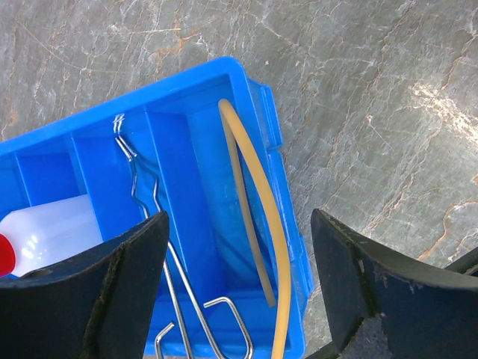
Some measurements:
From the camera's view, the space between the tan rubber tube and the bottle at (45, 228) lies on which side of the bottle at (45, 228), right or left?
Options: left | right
right
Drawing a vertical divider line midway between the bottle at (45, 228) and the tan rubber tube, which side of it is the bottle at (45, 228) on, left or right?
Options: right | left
left
